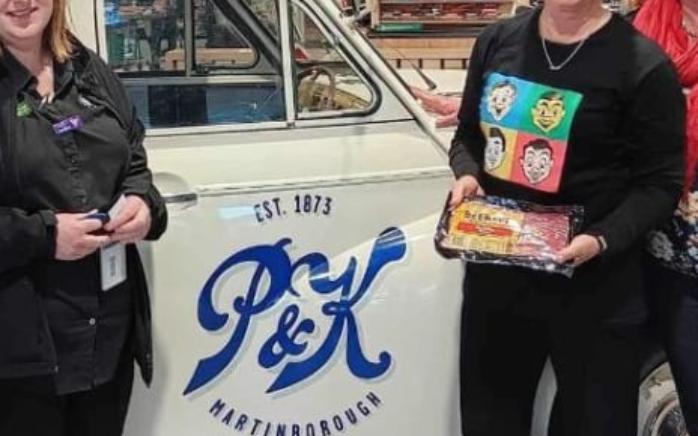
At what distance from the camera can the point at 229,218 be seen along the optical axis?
3.64 meters

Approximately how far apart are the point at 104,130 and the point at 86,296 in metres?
0.36

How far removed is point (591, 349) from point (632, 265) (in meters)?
0.22

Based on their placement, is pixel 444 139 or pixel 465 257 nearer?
pixel 465 257

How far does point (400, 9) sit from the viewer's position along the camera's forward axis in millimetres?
10538

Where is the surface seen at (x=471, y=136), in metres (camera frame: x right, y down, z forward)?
(0.30, -0.20, 3.58)

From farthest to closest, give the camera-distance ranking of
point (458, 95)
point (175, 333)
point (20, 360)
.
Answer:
point (458, 95) > point (175, 333) > point (20, 360)

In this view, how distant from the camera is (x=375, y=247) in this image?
377 cm

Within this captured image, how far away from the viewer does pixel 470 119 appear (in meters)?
3.57

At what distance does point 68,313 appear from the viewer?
3076mm

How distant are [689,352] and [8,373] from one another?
5.21ft

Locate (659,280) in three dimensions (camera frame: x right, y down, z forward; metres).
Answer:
(0.74, 0.15, 3.49)

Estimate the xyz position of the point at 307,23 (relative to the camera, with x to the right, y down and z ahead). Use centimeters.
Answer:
(-11, -52, 392)

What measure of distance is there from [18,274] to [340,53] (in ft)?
4.28

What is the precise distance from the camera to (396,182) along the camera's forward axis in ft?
12.5

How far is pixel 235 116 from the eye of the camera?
3.94 metres

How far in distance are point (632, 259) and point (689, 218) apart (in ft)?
0.52

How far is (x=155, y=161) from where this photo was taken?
3.73m

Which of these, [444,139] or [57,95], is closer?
[57,95]

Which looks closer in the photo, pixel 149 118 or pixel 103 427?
pixel 103 427

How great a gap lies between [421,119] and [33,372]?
4.76 ft

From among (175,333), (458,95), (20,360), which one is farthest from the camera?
(458,95)

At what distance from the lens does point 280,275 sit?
3698 millimetres
